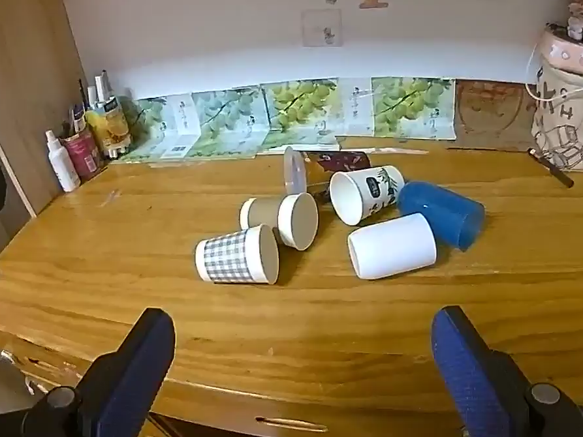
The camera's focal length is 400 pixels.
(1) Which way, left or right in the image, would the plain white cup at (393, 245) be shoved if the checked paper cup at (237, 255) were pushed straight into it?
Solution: right
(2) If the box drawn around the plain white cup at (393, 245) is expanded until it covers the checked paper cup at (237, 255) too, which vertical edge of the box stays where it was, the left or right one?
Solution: right
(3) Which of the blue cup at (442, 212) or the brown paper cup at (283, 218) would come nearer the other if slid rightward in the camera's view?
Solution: the brown paper cup
